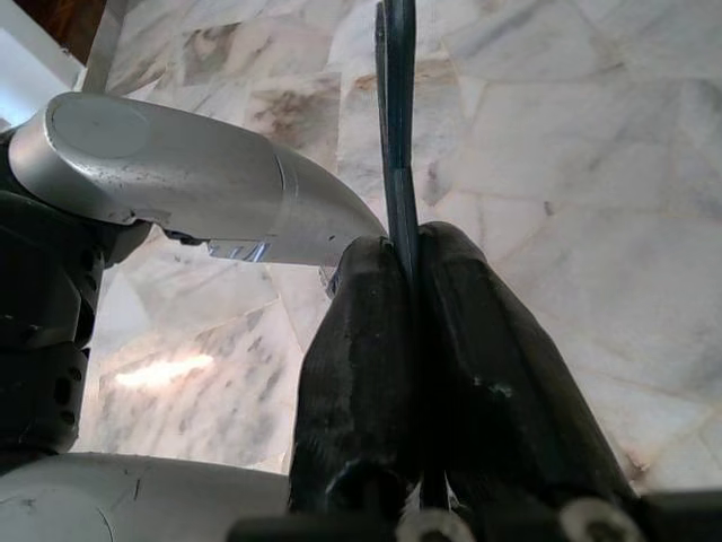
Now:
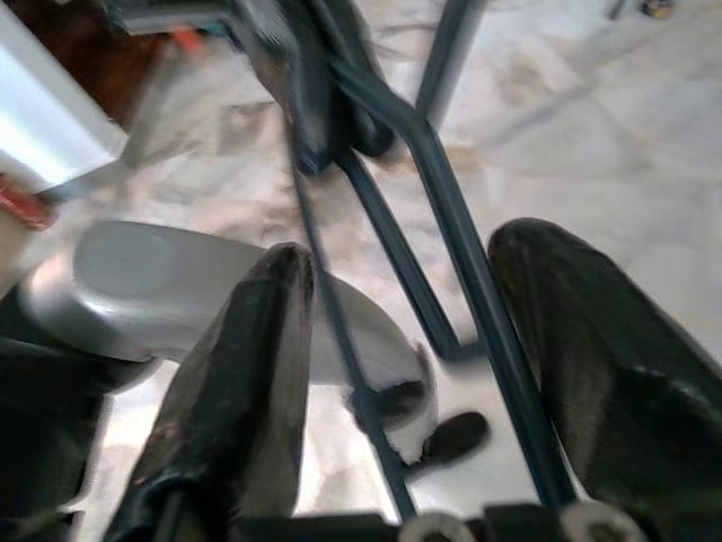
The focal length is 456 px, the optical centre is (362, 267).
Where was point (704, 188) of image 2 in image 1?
[674, 84]
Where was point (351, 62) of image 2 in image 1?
moved
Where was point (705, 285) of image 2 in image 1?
[671, 180]
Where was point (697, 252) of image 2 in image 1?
[665, 149]
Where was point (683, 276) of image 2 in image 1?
[650, 173]
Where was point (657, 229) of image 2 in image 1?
[627, 129]
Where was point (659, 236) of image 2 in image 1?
[629, 136]
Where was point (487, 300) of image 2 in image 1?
on the gripper
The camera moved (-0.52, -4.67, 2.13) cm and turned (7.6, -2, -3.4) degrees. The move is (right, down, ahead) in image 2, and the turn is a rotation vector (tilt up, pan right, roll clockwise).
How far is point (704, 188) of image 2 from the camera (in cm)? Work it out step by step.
Match in image 1: (674, 84)
Lens distortion: small
Corrected for the turn = (674, 84) rotated by (-7.6, 2, 3.4) degrees = (693, 166)
Parallax in y = 166 - 188 = -22 px
Pixels from centre = 166 - 267 = -101 px
Depth = (focal length * move down - pixels from centre * move ahead) / parallax = (456 * (-4.67) - (-101) * 2.13) / (-22) = (-2129.52 - (-215.13)) / (-22) = -1914.39 / (-22) = 87.0 cm
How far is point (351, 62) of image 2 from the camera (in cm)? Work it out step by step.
Match in image 1: it moved, so can't triangulate
Estimated depth ≈ 12.5 cm
